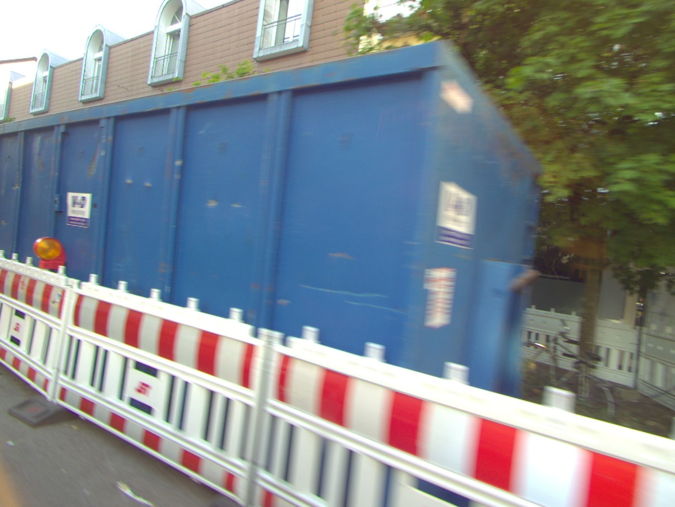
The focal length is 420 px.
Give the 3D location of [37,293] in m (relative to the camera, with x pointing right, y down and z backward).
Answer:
(-2.70, 0.35, -3.90)

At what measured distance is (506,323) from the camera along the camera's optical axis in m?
2.58

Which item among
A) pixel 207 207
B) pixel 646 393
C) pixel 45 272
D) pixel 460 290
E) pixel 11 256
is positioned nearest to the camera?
pixel 460 290

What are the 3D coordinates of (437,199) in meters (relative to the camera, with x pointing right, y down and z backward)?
(0.47, -0.24, -1.95)

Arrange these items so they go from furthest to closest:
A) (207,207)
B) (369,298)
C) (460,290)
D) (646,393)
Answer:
(646,393) → (207,207) → (460,290) → (369,298)

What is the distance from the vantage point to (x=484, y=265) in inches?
104

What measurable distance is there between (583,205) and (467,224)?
401cm

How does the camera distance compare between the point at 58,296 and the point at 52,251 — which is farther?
the point at 52,251

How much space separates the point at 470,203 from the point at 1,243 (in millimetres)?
5496

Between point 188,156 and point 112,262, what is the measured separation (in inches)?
49.5

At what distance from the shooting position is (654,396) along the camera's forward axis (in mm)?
5774

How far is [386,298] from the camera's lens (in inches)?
80.0

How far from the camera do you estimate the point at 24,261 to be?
427cm

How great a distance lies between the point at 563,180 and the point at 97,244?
4210 millimetres

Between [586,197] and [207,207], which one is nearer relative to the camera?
[207,207]

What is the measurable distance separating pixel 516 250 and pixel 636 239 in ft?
6.58

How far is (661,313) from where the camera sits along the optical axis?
20.4 feet

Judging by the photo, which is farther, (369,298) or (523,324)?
(523,324)

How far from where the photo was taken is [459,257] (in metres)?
2.27

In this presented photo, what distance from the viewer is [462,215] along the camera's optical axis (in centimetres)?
229

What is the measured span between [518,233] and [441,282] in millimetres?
1640

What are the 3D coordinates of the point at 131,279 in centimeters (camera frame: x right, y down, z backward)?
(-163, 20, -338)

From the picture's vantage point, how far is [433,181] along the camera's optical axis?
1.94 m
